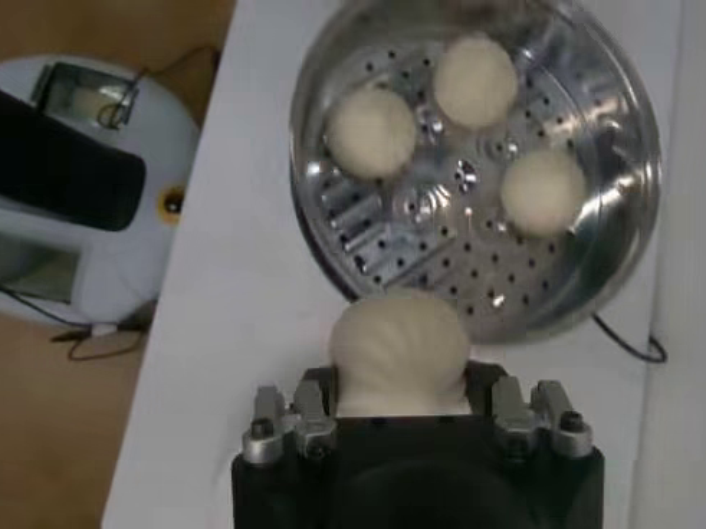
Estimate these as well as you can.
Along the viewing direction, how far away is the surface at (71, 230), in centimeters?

Depth: 102.6 cm.

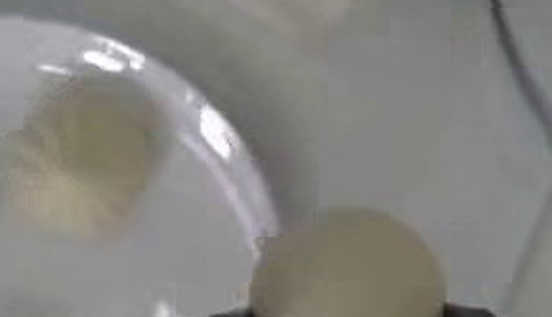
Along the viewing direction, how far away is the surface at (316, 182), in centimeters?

Depth: 44.3 cm.

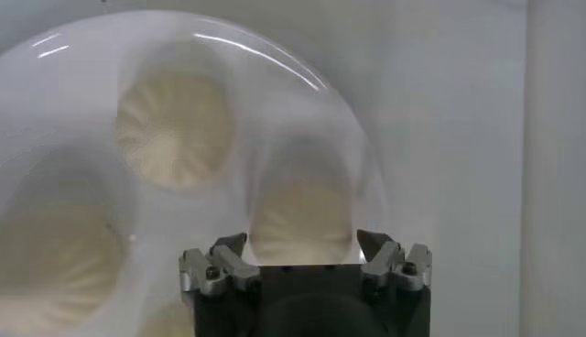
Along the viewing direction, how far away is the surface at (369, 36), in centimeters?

Depth: 27.2 cm.

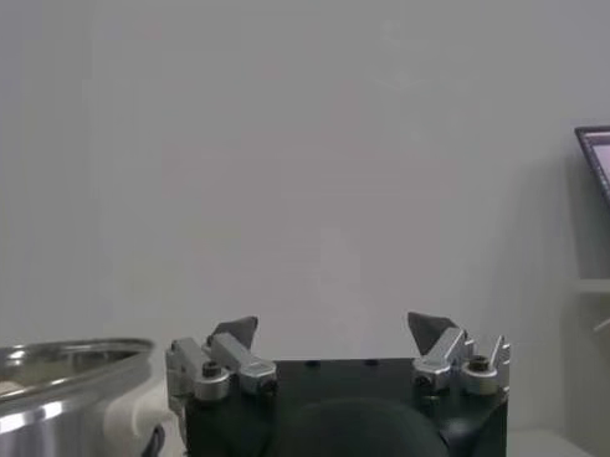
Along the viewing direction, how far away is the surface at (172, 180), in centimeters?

Depth: 66.8 cm.

